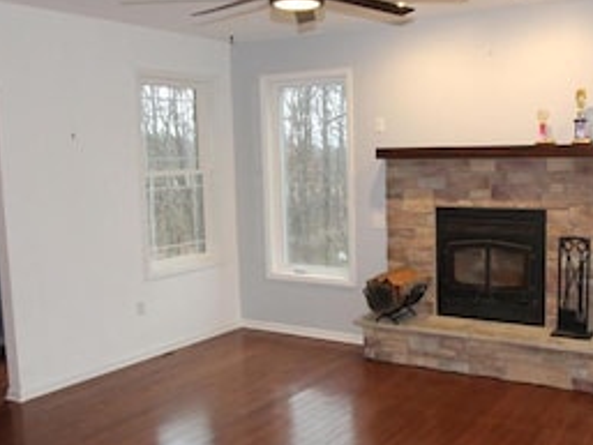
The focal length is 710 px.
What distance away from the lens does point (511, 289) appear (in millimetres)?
5009

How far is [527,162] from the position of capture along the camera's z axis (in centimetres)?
486

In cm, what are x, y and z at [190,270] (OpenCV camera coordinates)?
(-87, 42, 620)

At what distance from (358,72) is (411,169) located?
3.06 ft

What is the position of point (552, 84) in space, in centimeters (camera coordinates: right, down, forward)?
(177, -95, 477)

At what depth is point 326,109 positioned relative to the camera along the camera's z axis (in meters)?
6.05

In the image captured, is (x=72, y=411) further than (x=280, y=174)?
No

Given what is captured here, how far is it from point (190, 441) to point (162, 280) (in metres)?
2.10

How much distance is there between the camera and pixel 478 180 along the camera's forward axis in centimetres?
508

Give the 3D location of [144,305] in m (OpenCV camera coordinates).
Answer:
(-1.18, 0.67, 5.82)

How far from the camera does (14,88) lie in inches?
194

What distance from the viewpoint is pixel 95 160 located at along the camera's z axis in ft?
17.9

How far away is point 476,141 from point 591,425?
2.20m

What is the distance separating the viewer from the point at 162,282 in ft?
19.6

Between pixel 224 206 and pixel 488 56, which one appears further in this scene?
pixel 224 206

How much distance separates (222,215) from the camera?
651cm

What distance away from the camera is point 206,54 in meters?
6.26

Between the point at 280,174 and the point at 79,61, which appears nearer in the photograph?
the point at 79,61

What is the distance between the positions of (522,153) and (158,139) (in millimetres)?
3007

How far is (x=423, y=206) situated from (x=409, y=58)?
1.13 metres

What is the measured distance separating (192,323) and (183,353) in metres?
0.39
